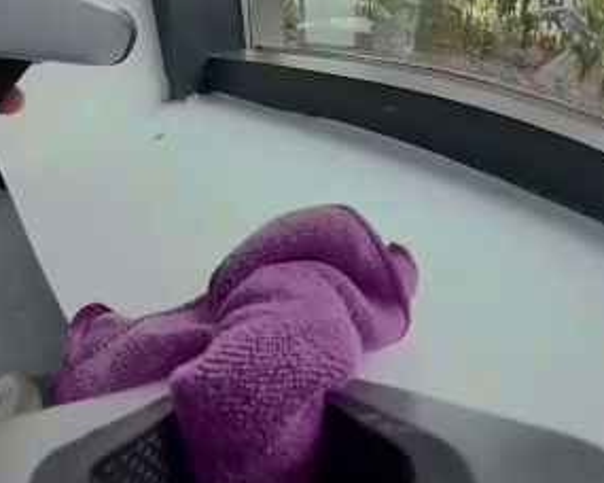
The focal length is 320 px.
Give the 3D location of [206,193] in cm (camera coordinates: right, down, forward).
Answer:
(-7.6, -3.8, 24.6)

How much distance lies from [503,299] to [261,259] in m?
0.148

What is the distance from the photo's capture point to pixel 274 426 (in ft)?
0.223

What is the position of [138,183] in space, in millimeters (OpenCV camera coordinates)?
(-144, -50, 258)

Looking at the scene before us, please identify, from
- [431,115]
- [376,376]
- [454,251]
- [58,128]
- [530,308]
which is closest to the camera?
[376,376]

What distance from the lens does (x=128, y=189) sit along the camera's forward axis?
0.820ft

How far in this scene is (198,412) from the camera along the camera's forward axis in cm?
6.8

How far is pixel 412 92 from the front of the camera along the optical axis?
26.0 centimetres

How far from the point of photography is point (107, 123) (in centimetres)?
36.3

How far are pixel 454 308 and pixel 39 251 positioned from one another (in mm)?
279

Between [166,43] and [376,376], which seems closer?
[376,376]

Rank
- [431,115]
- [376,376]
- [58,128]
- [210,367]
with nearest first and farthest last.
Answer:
[210,367], [376,376], [431,115], [58,128]

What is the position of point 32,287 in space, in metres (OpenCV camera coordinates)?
(-0.754, 0.147, 0.728)

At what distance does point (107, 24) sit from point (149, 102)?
1.178ft

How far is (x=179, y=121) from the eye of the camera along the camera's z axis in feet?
1.160

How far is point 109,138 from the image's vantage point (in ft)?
1.080

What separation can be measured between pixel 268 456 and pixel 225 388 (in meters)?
0.020

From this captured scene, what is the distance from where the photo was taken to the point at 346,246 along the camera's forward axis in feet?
0.390

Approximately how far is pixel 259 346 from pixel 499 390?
0.432 ft

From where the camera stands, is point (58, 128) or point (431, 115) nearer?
point (431, 115)

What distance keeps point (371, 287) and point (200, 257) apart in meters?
0.115

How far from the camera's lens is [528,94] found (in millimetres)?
265

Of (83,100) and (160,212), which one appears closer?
(160,212)
